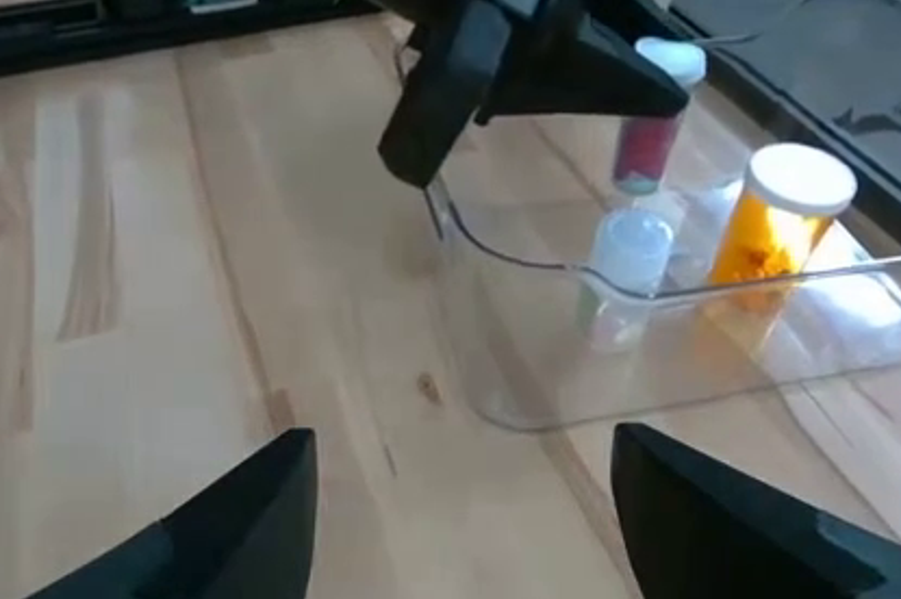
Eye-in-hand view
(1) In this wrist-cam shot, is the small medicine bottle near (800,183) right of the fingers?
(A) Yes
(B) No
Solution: A
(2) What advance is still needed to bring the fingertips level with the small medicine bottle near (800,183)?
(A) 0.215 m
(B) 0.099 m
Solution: A
